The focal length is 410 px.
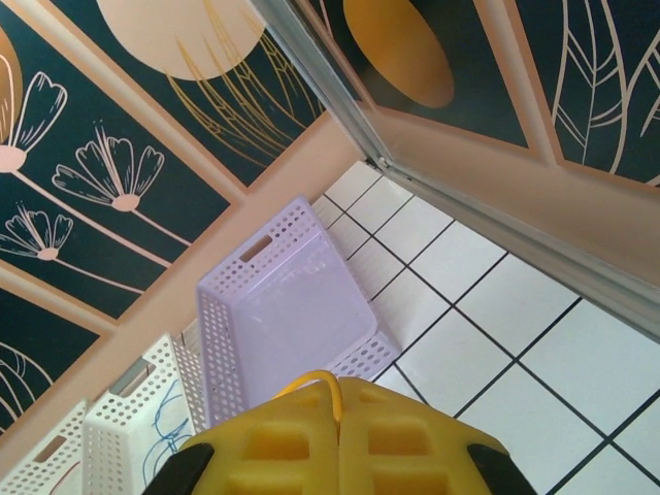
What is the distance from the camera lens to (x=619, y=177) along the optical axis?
0.34 meters

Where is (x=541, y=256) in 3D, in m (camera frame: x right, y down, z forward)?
(0.248, 0.005, 0.474)

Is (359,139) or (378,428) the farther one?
(359,139)

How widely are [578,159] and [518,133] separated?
0.07m

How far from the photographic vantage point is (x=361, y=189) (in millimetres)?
742

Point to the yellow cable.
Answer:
[321, 374]

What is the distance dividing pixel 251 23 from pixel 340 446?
709 millimetres

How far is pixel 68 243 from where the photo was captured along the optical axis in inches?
26.34

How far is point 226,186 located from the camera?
2.428 feet

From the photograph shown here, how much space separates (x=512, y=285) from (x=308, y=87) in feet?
1.60

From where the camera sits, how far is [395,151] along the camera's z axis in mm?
760

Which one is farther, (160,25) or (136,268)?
(136,268)

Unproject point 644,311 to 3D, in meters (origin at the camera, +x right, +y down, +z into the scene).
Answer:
(0.299, 0.057, 0.384)

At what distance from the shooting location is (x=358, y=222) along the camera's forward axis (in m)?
0.69

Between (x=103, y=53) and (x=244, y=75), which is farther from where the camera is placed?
(x=244, y=75)

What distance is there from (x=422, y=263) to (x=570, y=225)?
7.23 inches

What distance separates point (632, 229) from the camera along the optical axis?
1.236 ft

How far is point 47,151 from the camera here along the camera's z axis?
60.0 centimetres
